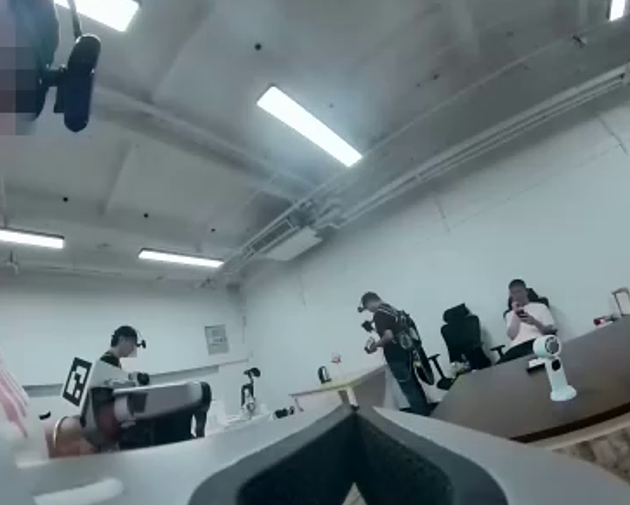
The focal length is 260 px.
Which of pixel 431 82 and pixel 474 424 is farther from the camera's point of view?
pixel 431 82

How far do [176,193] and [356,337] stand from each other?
10.370 ft

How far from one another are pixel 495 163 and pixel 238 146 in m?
3.11

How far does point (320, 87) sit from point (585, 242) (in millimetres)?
3367

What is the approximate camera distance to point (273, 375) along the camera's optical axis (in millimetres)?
4745

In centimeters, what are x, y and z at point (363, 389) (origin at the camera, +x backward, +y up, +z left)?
(-292.2, -169.1, -56.5)

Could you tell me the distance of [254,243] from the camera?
4.08 m

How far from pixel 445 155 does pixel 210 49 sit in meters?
2.57

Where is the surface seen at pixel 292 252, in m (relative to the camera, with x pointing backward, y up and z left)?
(-4.331, 0.003, 0.372)

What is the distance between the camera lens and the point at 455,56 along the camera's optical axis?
8.141ft

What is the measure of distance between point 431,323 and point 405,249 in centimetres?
106.8

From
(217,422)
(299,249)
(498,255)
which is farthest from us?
(299,249)

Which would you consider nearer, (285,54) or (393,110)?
(285,54)

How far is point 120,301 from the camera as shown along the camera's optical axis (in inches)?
154.06

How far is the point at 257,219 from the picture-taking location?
4.23 m

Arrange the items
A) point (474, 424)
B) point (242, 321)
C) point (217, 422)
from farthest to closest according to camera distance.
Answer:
point (242, 321)
point (217, 422)
point (474, 424)

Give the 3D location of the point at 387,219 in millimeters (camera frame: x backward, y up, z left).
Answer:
(-3671, 489, -1040)

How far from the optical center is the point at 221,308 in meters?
5.24

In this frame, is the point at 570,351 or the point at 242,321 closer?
the point at 570,351

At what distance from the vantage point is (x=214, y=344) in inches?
189.25

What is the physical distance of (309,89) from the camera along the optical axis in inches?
104.61

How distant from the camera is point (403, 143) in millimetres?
3504

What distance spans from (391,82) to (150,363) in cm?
532.4
